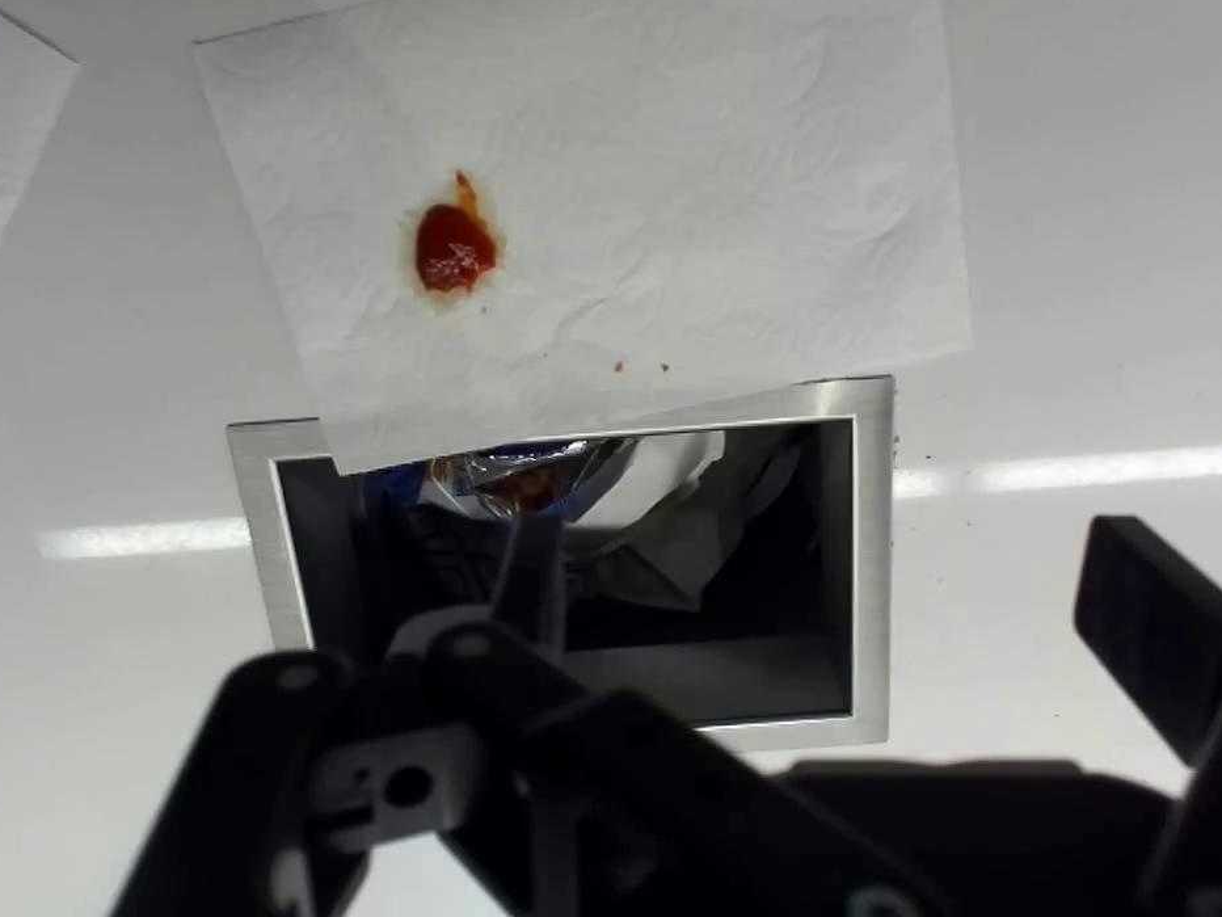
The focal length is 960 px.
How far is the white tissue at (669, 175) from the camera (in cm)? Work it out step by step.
Real size ≈ 27.8 cm
Opposite edges: (268, 256), (950, 119)
Size in the image = √((950 - 268)² + (256 - 119)²) = 696 px
Distance = focal length · real size / size in the image = 960 · 27.8 / 696 = 38.3 cm
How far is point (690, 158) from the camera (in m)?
0.380
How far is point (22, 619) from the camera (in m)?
0.453
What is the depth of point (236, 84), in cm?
37.0
